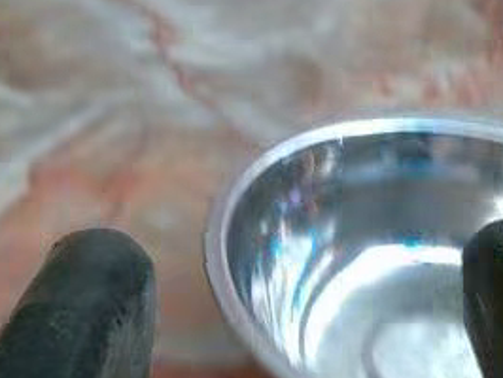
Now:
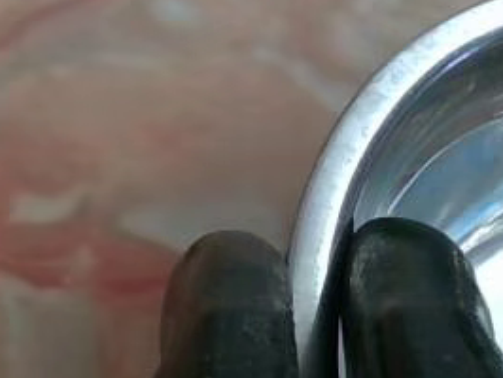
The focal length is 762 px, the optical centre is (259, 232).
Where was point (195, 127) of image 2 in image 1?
[186, 287]
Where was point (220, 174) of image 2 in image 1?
[206, 312]
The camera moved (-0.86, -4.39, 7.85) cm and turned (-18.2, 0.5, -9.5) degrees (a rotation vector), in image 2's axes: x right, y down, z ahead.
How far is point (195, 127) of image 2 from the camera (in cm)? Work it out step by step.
In image 1: (186, 287)
Lens distortion: small
With the camera's turn undone = (186, 287) rotated by (18.2, -0.5, 9.5) degrees = (189, 28)
Shift in y = 28 - 127 = -99 px
Pixels from centre = 28 - 232 = -204 px
Depth = (focal length × move down - pixels from centre × move ahead) / shift = (762 × (-4.39) - (-204) × 7.85) / (-99) = (-3345.18 - (-1601.4)) / (-99) = -1743.78 / (-99) = 17.6 cm
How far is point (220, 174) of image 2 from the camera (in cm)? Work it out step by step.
In image 1: (206, 312)
Lens distortion: small
With the camera's turn undone = (206, 312) rotated by (18.2, -0.5, 9.5) degrees = (206, 57)
Shift in y = 57 - 174 = -117 px
Pixels from centre = 57 - 232 = -175 px
Depth = (focal length × move down - pixels from centre × move ahead) / shift = (762 × (-4.39) - (-175) × 7.85) / (-117) = (-3345.18 - (-1373.75)) / (-117) = -1971.43 / (-117) = 16.8 cm
